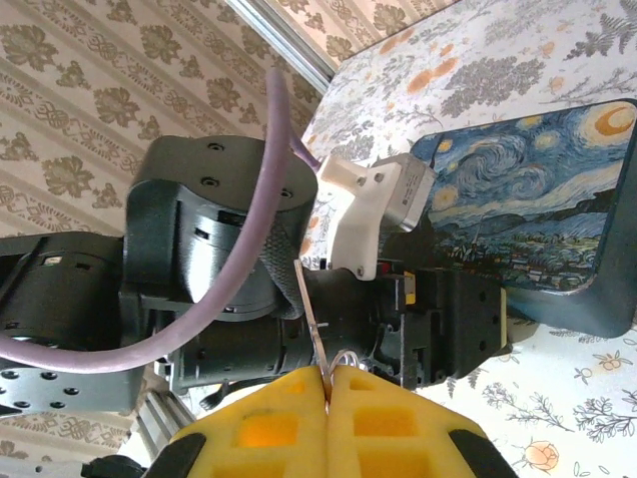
Measure how much further back the spot at (230, 115) is relative to the spot at (462, 423). In millimeters, please.
708 millimeters
Is it the case that the spot at (336, 108) is closer to the camera than the spot at (542, 182)?
no
Answer this for the image: the spot at (598, 179) closer to the camera than the spot at (224, 257)?
no
distance camera the spot at (324, 111)
In millimeters, please.
754 millimeters
Checking: how far is the spot at (542, 182) from the spot at (324, 111)? In millimeters, please.
573 millimeters
